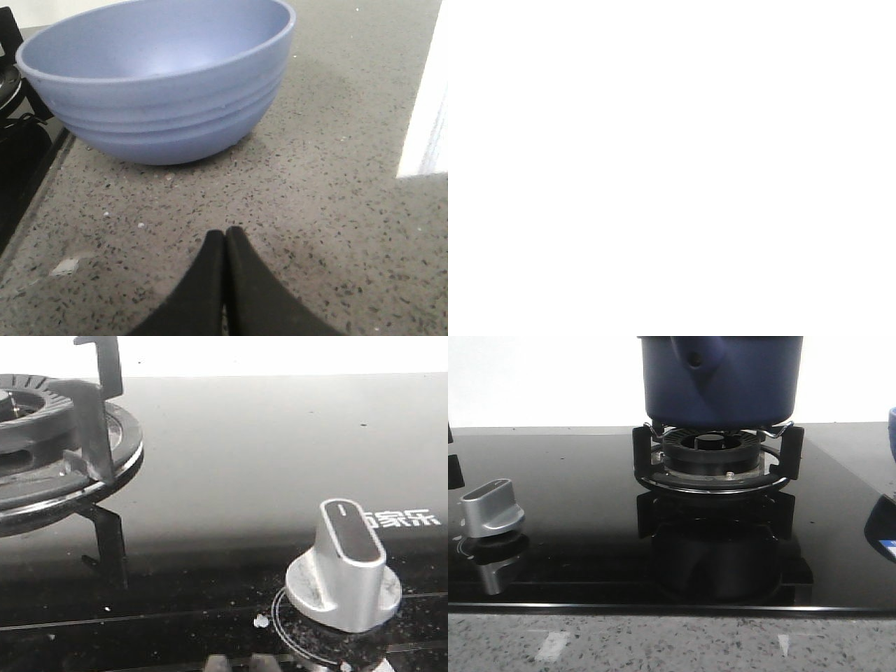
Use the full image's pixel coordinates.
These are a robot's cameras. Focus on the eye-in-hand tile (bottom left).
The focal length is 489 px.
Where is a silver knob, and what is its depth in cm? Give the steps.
Pixel: (343, 571)
Endpoints: (323, 625), (373, 528)
Apparent span = √((373 − 323)² + (625 − 528)²) = 109 px
Actual span ≈ 3.7 cm
Depth = focal length × actual span / apparent span = 489 × 3.7 / 109 = 16.6 cm
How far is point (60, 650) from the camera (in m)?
0.171
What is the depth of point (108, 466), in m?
0.250
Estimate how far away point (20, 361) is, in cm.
51.1
